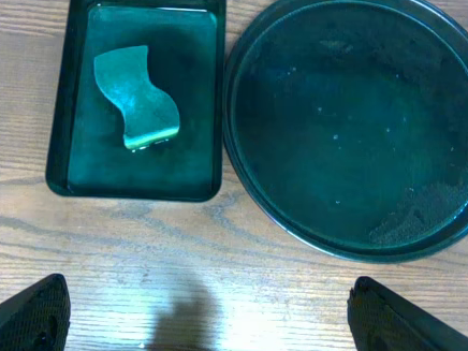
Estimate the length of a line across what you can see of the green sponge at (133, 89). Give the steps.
Physical size: about 11.8 cm
Edges: (116, 50), (157, 141)
Size in pixels = sqrt((157 - 116)^2 + (141 - 50)^2) = 100 px
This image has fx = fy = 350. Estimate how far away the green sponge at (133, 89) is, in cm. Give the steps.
Depth = focal length * physical size / size in pixels = 350 * 11.8 / 100 = 41.3 cm
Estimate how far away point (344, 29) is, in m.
0.459
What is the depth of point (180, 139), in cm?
41.9
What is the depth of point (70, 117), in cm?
41.0
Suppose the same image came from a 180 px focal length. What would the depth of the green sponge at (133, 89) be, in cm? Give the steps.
Depth = focal length * physical size / size in pixels = 180 * 11.8 / 100 = 21.2 cm
